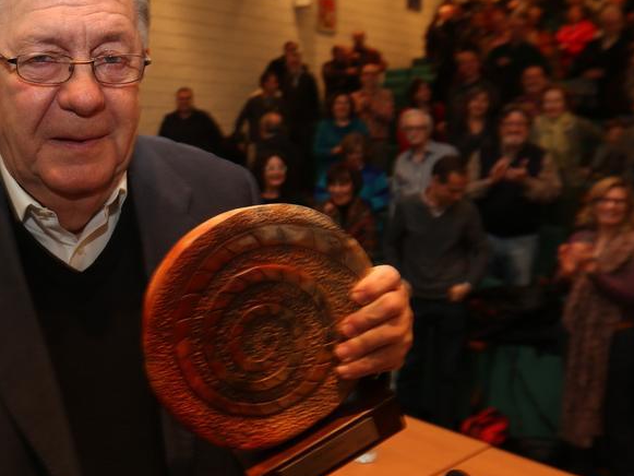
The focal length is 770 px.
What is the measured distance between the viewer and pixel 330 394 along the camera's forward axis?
38.2 inches

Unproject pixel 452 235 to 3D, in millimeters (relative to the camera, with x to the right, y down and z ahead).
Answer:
(655, -14, 3827)

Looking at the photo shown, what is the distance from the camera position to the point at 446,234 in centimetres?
383

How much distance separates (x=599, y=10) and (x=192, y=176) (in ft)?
22.3

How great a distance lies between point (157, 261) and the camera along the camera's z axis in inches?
42.9

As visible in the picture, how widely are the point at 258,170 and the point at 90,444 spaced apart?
3957 mm

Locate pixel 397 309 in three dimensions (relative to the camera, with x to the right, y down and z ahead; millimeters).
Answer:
(98, 87, 957)

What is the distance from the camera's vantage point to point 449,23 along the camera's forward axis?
8.45 m

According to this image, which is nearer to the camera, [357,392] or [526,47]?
[357,392]

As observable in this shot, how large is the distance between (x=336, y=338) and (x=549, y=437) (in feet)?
10.1

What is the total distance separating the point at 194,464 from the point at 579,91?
18.5ft

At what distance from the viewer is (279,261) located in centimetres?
91

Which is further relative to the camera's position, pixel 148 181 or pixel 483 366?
pixel 483 366

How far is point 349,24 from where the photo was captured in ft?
35.7

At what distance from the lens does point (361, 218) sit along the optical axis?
4.12 meters

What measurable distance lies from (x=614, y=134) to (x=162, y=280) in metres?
4.69

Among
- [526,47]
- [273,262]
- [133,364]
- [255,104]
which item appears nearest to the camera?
[273,262]

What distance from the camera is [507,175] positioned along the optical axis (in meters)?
4.44

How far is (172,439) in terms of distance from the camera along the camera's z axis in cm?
105

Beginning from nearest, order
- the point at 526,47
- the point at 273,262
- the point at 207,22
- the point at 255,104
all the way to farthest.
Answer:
the point at 273,262
the point at 526,47
the point at 255,104
the point at 207,22

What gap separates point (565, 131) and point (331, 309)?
446 centimetres

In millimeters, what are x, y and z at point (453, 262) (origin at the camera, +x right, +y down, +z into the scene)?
(663, 120, 3844)

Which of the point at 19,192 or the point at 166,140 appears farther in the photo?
the point at 166,140
